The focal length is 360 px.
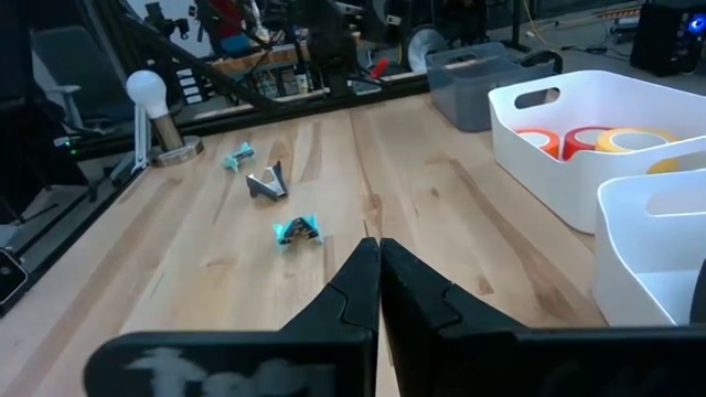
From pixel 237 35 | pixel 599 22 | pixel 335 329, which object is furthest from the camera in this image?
pixel 599 22

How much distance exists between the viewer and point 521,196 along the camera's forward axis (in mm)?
367

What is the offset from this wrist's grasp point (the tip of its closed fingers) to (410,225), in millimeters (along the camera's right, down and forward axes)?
(47, 7, 248)

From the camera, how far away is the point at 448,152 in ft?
1.564

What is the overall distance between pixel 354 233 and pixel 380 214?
0.039 meters

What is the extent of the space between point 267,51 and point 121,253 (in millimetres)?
1321

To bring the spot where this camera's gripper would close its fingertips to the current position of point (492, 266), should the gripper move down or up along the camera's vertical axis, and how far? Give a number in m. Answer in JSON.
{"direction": "down", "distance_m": 0.036}

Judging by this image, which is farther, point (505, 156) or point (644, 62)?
point (644, 62)

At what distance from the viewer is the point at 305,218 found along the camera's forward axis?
14.02 inches

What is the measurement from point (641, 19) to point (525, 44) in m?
0.990

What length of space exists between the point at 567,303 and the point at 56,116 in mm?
942

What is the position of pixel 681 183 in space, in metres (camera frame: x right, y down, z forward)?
(0.208, -0.010, 0.225)

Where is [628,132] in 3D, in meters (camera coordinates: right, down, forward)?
(0.257, -0.062, 0.331)

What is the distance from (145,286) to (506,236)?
0.346 meters

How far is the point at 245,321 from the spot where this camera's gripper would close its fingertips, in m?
0.219

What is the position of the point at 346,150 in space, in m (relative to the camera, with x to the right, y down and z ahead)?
(-0.009, -0.074, 0.540)

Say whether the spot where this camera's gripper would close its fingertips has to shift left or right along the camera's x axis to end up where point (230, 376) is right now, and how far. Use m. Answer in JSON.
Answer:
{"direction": "left", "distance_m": 0.023}

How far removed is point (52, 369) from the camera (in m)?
0.279

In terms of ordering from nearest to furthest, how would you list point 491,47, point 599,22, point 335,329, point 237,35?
point 335,329 < point 491,47 < point 237,35 < point 599,22

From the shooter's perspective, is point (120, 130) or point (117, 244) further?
point (120, 130)

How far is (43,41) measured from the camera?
238.4 centimetres

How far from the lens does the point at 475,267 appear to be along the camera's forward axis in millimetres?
294

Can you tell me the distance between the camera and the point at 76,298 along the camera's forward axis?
348 mm

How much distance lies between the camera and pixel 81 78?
8.205ft

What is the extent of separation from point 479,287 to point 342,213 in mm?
172

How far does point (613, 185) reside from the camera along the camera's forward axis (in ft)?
0.742

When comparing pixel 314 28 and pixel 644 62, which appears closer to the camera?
pixel 314 28
